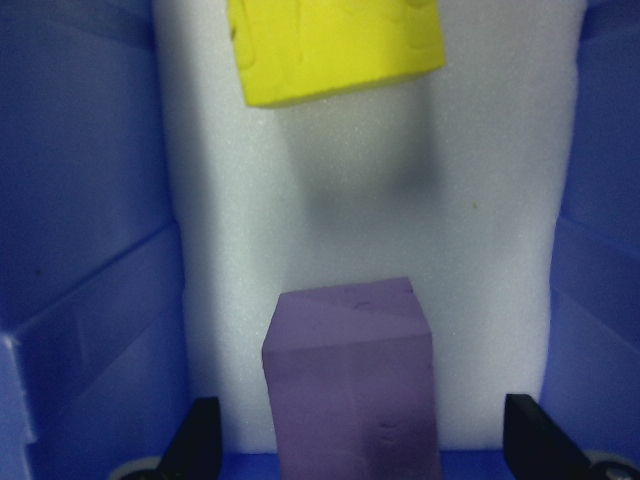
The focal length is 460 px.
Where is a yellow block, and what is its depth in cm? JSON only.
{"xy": [336, 45], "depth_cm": 12.9}
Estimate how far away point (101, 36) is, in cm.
15.0
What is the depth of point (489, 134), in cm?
19.2
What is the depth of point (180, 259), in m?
0.206
